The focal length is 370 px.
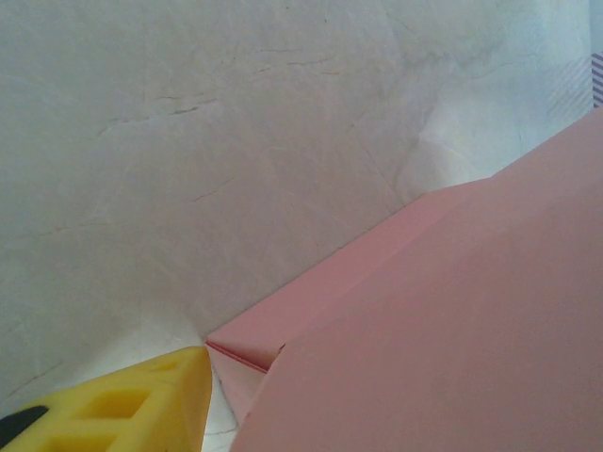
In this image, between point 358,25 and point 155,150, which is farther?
point 358,25

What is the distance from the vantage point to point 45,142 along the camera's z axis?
9.2 centimetres

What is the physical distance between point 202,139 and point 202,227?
0.093 ft

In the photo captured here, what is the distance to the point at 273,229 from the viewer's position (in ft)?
0.454

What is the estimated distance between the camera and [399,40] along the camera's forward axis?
0.194 m

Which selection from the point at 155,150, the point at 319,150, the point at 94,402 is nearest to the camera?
the point at 94,402

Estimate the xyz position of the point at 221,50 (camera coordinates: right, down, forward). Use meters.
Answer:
(-0.025, -0.060, 0.124)

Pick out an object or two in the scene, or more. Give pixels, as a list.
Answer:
- box (452, 320)

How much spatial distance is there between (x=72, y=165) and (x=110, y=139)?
0.49 inches

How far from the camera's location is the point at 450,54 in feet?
0.759

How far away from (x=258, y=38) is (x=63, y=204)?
0.288 ft

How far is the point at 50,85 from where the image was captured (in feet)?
0.303

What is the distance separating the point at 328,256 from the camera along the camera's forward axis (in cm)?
15.7

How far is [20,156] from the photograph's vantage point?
88 mm

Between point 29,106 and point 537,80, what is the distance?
40.1 cm

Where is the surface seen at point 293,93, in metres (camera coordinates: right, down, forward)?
(-0.001, -0.052, 0.145)

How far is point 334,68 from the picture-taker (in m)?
0.160

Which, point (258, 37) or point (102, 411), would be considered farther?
point (258, 37)
